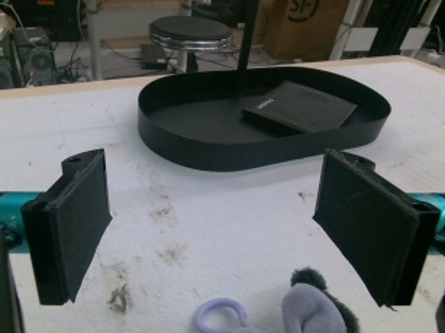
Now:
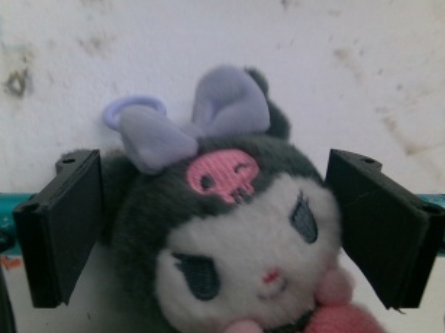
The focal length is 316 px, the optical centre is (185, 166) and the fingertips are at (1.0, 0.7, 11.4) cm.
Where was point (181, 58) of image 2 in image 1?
[240, 257]
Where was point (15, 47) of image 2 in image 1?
[111, 266]
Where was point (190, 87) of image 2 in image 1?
[255, 284]
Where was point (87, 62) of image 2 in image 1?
[169, 272]
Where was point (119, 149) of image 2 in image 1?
out of view
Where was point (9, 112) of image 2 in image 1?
[117, 328]
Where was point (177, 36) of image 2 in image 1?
[231, 237]
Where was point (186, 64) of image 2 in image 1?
[245, 262]
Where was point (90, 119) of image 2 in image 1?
[183, 326]
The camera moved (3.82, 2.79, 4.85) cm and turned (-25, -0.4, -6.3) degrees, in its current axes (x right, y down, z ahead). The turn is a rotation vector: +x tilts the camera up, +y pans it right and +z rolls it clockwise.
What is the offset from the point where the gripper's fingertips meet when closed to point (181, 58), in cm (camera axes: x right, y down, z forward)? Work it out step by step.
Match in image 1: (240, 257)
Lens distortion: small
Corrected for the turn = (240, 257) rotated by (25, 0.4, 6.3) degrees = (238, 122)
Parallax in y = 122 - 58 = 64 px
Pixels from centre = 122 - 166 = -44 px
Depth = (focal length * move down - pixels from centre * move ahead) / parallax = (316 * 2.79 - (-44) * 4.85) / 64 = (881.64 - (-213.4)) / 64 = 1095.04 / 64 = 17.1 cm
Right of the camera = (x - centre x) * depth / focal length = (181 - 185) * 17.1 / 316 = -0.2 cm
Down from the camera = (y - centre y) * depth / focal length = (58 - 166) * 17.1 / 316 = -5.8 cm
Offset = (right, down, depth) - fingertips = (-0.2, -5.8, 17.1) - (1.0, 0.7, 11.4) = (-1.2, -6.5, 5.7) cm
Between the fingers? no
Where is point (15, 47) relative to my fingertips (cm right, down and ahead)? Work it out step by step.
Match in image 1: (111, 266)
Lens distortion: small
Corrected for the turn = (111, 266) rotated by (25, 0.4, 6.3) degrees = (113, 117)
Parallax in x = 113 - 15 = 98 px
Pixels from centre = 113 - 185 = -72 px
Depth = (focal length * move right - pixels from centre * move ahead) / parallax = (316 * 3.82 - (-72) * 4.85) / 98 = (1207.12 - (-349.2)) / 98 = 1556.32 / 98 = 15.9 cm
Right of the camera: about -8.7 cm
Down from the camera: about -6.1 cm
Offset = (right, down, depth) - fingertips = (-8.7, -6.1, 15.9) - (1.0, 0.7, 11.4) = (-9.7, -6.8, 4.5) cm
Between the fingers? no
